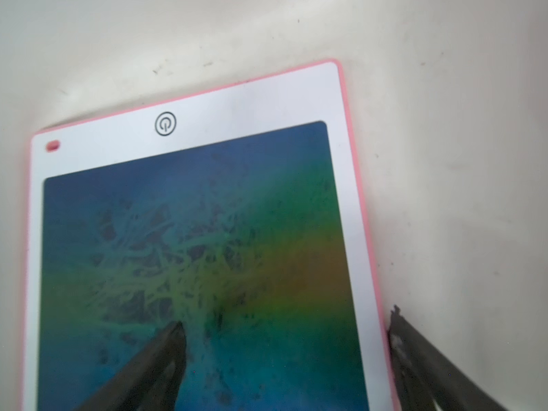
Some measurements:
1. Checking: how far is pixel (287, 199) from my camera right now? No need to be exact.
I'd estimate 0.11 meters.
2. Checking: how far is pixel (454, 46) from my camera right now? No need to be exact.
I'd estimate 0.10 meters.
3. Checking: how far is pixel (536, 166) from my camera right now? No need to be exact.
I'd estimate 0.09 meters.
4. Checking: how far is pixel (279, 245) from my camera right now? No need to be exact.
I'd estimate 0.11 meters.
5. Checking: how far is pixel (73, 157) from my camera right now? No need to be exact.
I'd estimate 0.13 meters.
